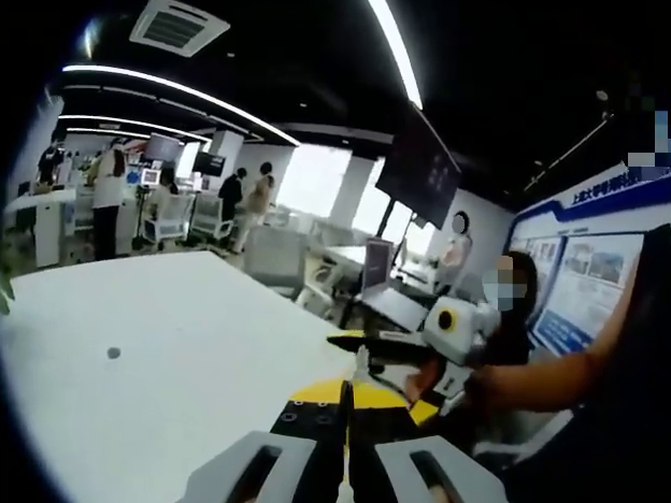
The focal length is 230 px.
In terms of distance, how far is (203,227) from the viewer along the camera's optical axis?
2.650 metres

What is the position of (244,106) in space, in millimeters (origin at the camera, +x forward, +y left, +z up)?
(3387, 1719, 2740)

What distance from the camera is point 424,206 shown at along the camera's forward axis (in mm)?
877

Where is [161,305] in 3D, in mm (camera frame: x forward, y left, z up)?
(520, 523, -145)

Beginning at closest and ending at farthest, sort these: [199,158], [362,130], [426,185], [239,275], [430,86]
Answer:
[426,185] < [239,275] < [430,86] < [199,158] < [362,130]

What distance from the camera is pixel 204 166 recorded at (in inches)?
109.55

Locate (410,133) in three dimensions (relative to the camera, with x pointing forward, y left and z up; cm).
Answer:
(65.3, -23.9, 39.6)

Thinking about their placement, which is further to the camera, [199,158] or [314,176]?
[314,176]

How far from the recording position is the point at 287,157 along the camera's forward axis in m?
5.169

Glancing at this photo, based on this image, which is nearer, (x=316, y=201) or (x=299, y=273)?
(x=299, y=273)

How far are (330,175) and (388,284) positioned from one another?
13.600 feet

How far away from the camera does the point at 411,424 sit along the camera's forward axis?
5.8 cm

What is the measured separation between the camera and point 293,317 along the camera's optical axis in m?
0.763

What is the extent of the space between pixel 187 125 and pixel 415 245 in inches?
258.47

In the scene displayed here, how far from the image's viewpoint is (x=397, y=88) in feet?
7.200

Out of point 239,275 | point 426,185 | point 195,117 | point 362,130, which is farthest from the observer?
point 195,117

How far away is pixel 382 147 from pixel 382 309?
3.929 meters

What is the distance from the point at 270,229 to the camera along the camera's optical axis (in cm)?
146.1

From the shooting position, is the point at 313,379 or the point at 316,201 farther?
the point at 316,201

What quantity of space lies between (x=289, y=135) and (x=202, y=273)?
463.0 centimetres

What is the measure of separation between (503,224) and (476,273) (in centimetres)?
108.5

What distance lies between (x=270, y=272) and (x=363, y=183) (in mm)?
3609

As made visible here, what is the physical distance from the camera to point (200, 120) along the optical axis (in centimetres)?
433.9
